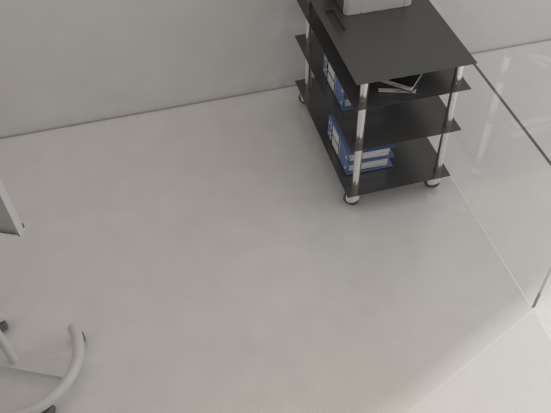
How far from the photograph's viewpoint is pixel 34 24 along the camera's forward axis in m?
3.45

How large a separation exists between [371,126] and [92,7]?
61.7 inches

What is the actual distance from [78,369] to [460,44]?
219 centimetres

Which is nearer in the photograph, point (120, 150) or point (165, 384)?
point (165, 384)

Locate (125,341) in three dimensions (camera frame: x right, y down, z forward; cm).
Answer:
(-66, 59, 302)

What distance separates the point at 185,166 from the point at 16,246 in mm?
956

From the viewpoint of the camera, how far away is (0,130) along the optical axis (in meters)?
3.88

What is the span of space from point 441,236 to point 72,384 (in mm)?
1854

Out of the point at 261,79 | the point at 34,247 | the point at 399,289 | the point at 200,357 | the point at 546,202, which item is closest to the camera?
the point at 546,202

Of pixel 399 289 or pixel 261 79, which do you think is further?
pixel 261 79

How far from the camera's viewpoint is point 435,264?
3242 millimetres

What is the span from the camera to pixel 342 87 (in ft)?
9.98

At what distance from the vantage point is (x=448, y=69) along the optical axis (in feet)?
10.2

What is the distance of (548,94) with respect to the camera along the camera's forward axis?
2556 mm

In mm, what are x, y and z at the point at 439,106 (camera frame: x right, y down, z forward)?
(828, -503, 3321)

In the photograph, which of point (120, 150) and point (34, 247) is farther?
point (120, 150)

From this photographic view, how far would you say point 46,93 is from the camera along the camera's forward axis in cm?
377

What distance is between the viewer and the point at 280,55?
3.98 meters

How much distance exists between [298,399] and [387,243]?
936 mm

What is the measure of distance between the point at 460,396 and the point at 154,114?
7.72 ft

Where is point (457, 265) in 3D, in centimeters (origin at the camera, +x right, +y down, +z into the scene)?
(88, 29, 323)

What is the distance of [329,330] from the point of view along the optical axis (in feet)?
9.91

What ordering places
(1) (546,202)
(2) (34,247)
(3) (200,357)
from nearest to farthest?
(1) (546,202)
(3) (200,357)
(2) (34,247)
